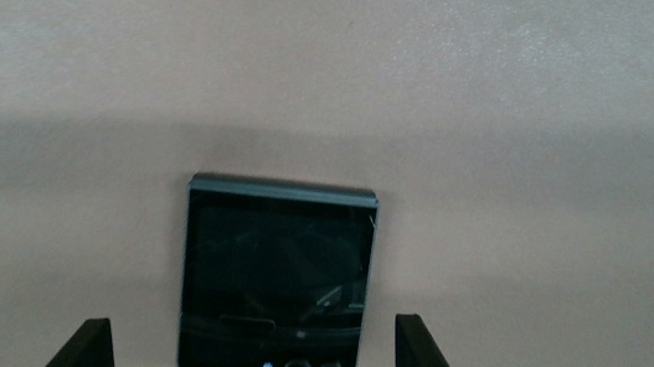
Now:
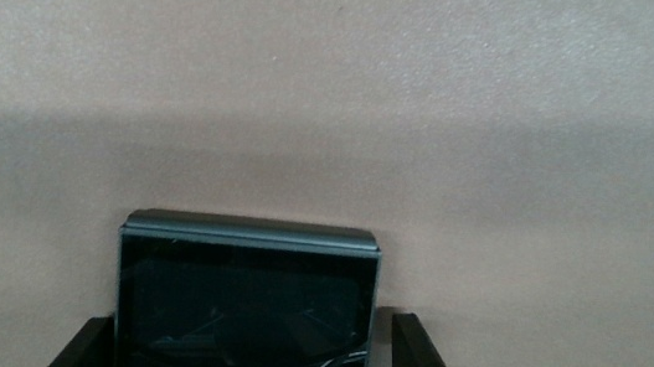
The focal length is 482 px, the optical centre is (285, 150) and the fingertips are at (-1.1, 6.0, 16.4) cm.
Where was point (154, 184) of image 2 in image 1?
[209, 154]
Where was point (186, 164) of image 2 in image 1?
[234, 139]
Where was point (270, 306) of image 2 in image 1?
[297, 244]
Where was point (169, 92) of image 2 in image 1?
[221, 84]
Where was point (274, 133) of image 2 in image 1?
[300, 116]
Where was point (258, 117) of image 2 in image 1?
[289, 104]
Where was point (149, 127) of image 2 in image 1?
[206, 111]
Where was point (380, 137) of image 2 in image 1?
[380, 119]
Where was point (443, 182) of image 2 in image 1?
[428, 155]
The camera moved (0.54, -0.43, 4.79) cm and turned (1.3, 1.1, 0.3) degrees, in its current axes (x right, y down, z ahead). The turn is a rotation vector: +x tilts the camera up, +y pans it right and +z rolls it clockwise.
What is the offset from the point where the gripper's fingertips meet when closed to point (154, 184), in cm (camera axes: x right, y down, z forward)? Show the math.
Match in image 1: (209, 154)
Lens distortion: small
Corrected for the turn = (209, 154) rotated by (-1.3, -1.1, -0.3) degrees = (199, 165)
Parallax in x = 199 - 154 = 45 px
Pixels from centre = 199 - 285 = -86 px
Depth = (focal length * move right - pixels from centre * move ahead) / parallax = (482 * 0.54 - (-86) * 4.79) / 45 = (260.28 - (-411.94)) / 45 = 672.22 / 45 = 14.9 cm
Right of the camera = (x - centre x) * depth / focal length = (154 - 285) * 14.9 / 482 = -4.0 cm
Down from the camera = (y - centre y) * depth / focal length = (184 - 150) * 14.9 / 482 = 1.1 cm
Offset = (right, down, depth) - fingertips = (-4.0, 1.1, 14.9) - (-1.1, 6.0, 16.4) = (-2.9, -4.9, -1.5) cm
Between the fingers? no
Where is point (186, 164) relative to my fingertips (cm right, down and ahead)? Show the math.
Match in image 1: (234, 139)
Lens distortion: small
Corrected for the turn = (234, 139) rotated by (-1.3, -1.1, -0.3) degrees = (225, 150)
Parallax in x = 225 - 186 = 39 px
Pixels from centre = 225 - 285 = -60 px
Depth = (focal length * move right - pixels from centre * move ahead) / parallax = (482 * 0.54 - (-60) * 4.79) / 39 = (260.28 - (-287.4)) / 39 = 547.68 / 39 = 14.0 cm
Right of the camera = (x - centre x) * depth / focal length = (186 - 285) * 14.0 / 482 = -2.9 cm
Down from the camera = (y - centre y) * depth / focal length = (164 - 150) * 14.0 / 482 = 0.4 cm
Offset = (right, down, depth) - fingertips = (-2.9, 0.4, 14.0) - (-1.1, 6.0, 16.4) = (-1.8, -5.6, -2.4) cm
Between the fingers? no
